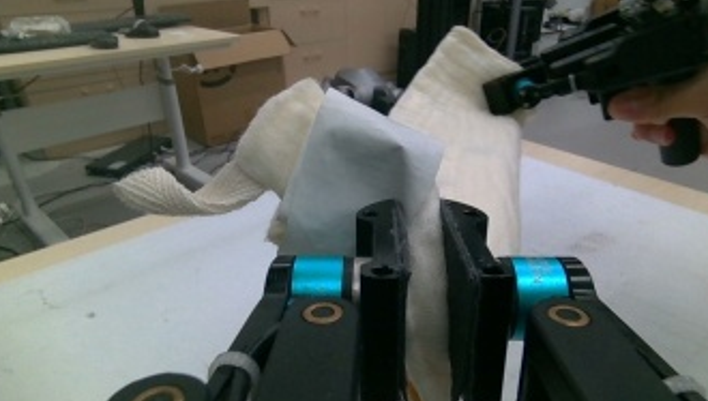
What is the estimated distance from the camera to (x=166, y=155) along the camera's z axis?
228.3cm

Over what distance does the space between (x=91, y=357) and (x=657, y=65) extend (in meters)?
0.395

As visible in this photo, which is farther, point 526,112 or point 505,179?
point 526,112

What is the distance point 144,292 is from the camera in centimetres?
37.1

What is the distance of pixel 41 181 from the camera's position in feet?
7.130

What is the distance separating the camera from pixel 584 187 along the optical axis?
52.6 centimetres

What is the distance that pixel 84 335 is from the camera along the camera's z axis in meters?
0.330

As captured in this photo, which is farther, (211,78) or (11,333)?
(211,78)

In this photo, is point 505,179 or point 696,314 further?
point 696,314

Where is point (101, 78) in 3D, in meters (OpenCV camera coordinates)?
(-1.266, -0.614, 2.389)

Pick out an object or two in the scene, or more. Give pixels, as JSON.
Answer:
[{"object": "cloth", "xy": [365, 166]}]

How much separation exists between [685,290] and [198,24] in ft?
8.726

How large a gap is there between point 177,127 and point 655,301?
1.899m

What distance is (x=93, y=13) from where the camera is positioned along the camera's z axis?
2.205 m

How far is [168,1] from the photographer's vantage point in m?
2.434

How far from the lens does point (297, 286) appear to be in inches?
3.26

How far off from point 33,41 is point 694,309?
5.425 ft

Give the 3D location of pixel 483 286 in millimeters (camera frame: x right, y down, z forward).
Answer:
(22, 14, 77)
